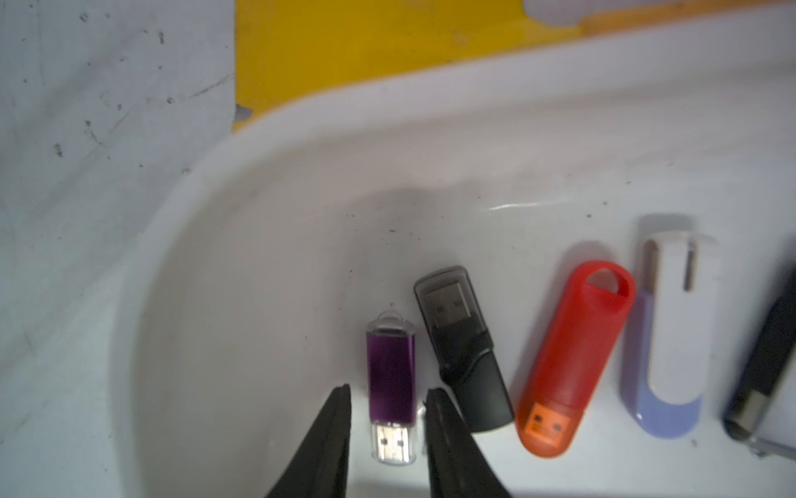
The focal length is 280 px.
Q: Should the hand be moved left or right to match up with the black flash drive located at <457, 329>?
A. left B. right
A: B.
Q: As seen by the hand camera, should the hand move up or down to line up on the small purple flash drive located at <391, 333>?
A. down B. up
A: B.
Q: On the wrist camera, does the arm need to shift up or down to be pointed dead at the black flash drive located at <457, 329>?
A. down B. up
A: B.
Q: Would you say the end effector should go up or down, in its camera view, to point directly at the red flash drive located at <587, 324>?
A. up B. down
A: A.
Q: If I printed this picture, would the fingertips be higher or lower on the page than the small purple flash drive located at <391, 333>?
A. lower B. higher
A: A.
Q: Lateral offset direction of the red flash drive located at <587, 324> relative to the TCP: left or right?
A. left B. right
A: B.
